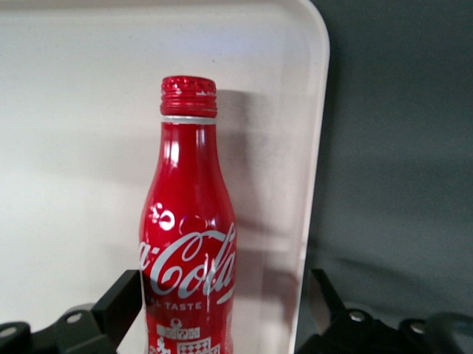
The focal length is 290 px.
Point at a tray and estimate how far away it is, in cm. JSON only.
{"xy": [74, 110], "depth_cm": 20.5}
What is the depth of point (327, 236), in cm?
17.5
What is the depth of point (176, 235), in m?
0.130
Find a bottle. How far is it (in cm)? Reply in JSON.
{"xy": [189, 243], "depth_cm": 13.0}
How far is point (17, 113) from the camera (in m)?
0.218
